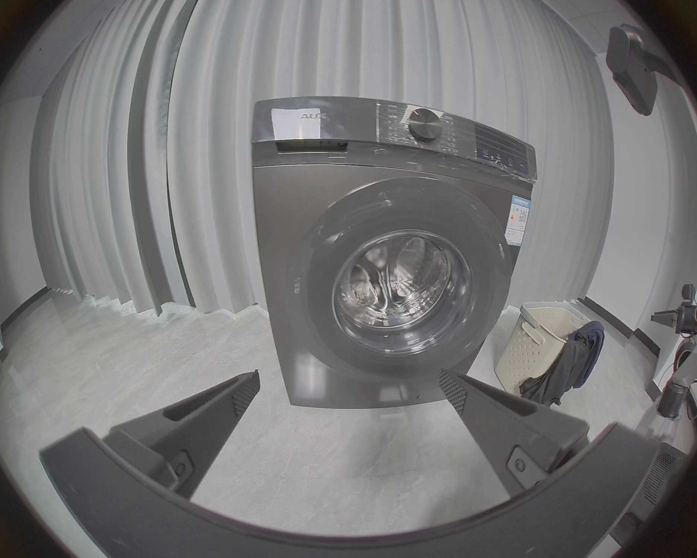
**Question:** From where this photo was taken, how far away is the spot at pixel (328, 328)? Give it in m.
**Answer:** 0.409

**Question:** How much larger is the depth of the spot at pixel (197, 353) than that of the spot at pixel (325, 268)? Give it in m.
**Answer:** 0.394

**Question:** Seen from the camera, which is farther off, the spot at pixel (213, 169) or the spot at pixel (461, 352)?
**Answer:** spot at pixel (213, 169)

**Question:** is the spot at pixel (378, 443) behind the spot at pixel (478, 233) depth-wise
True or false?
**Answer:** True

**Question:** Checking: how far is the spot at pixel (478, 233) from the spot at pixel (213, 169)? Give it in m.
**Answer:** 1.045

